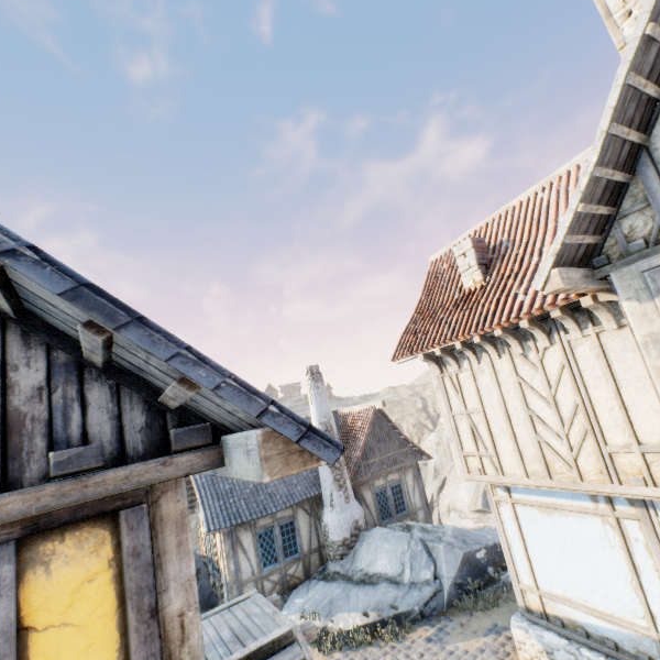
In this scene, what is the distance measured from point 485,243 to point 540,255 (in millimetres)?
1663

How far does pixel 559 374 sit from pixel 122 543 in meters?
6.48

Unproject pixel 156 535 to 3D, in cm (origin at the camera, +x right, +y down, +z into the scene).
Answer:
(-105, 124, 210)

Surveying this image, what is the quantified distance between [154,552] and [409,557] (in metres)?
11.7

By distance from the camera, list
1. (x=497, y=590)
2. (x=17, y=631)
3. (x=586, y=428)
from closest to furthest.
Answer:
1. (x=17, y=631)
2. (x=586, y=428)
3. (x=497, y=590)

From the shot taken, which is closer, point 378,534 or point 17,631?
point 17,631

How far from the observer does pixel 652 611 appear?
220 inches

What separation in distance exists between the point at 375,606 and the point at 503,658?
3.58 meters

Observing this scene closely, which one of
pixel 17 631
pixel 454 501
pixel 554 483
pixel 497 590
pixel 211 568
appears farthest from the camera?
pixel 454 501

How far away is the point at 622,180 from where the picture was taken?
413 cm

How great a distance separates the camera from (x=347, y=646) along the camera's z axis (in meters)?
9.32

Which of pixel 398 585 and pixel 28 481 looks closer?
pixel 28 481

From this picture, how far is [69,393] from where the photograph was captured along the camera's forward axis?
1.86 m

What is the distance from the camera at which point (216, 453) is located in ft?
6.90

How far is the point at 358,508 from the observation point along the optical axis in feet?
44.7

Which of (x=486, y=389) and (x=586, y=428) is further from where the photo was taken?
(x=486, y=389)

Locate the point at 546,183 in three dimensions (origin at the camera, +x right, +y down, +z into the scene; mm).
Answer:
(4789, -3246, 7903)

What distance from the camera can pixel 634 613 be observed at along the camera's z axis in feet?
19.1

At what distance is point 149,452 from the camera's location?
1970 mm

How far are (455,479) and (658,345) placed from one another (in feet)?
127

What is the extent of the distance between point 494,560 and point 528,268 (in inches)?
378

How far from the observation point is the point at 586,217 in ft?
13.7

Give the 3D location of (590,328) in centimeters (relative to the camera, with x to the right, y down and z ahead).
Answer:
(406, -2, 554)
